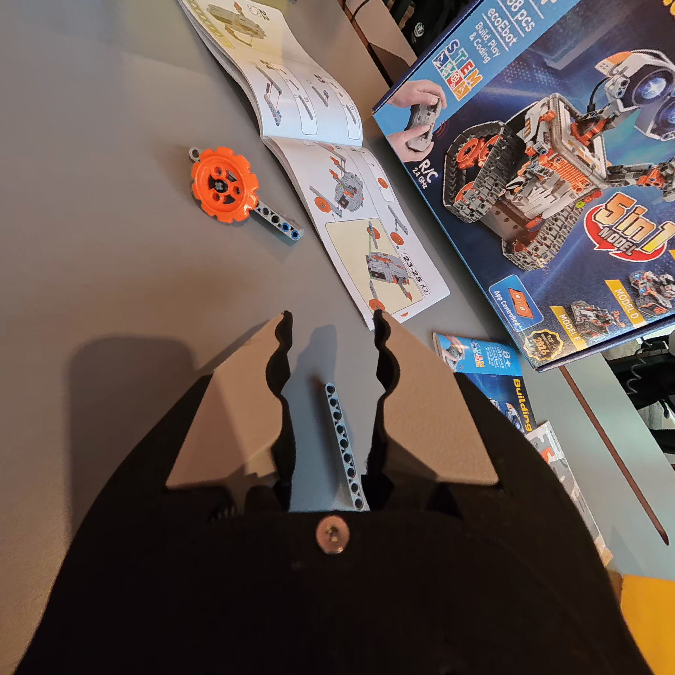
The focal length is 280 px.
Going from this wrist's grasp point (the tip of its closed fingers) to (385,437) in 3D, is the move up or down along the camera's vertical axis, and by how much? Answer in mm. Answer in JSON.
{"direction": "down", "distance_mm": 39}

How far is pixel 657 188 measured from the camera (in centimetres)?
21.9

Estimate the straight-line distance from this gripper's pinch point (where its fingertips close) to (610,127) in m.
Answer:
0.274

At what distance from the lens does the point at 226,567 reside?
0.046 metres

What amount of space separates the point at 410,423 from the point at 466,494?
0.79 inches

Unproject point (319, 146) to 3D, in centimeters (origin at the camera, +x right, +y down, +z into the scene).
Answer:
(-1.6, -17.0, 25.1)

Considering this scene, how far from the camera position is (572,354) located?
0.865 ft

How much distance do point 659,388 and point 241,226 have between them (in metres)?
1.927

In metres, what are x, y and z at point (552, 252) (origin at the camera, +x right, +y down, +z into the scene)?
(0.193, -0.076, 0.254)

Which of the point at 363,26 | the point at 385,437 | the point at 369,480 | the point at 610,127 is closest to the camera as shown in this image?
the point at 385,437

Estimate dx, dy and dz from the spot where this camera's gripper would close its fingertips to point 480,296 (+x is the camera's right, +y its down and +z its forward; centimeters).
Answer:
(16.6, -3.4, 17.2)

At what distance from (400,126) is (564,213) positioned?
0.176m

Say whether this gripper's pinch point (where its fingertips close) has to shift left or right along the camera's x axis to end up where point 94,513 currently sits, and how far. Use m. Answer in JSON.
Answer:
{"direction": "left", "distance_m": 0.047}

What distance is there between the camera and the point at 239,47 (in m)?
0.238

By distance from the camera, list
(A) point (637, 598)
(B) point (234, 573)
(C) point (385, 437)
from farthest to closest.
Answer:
(A) point (637, 598)
(C) point (385, 437)
(B) point (234, 573)

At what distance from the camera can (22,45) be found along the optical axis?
0.157 metres

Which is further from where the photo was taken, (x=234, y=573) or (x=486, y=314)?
(x=486, y=314)

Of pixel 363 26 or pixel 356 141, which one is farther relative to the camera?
pixel 363 26

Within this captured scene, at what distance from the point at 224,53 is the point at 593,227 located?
0.332m

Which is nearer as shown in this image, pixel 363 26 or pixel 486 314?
pixel 486 314

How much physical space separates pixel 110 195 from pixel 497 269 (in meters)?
0.305

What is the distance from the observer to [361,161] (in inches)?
10.94

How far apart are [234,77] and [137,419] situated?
26.3 cm

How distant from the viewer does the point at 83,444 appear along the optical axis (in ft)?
0.371

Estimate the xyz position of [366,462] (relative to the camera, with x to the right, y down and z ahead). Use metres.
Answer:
(0.018, 0.078, 0.176)

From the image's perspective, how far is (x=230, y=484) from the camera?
62mm

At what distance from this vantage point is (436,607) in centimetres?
4.2
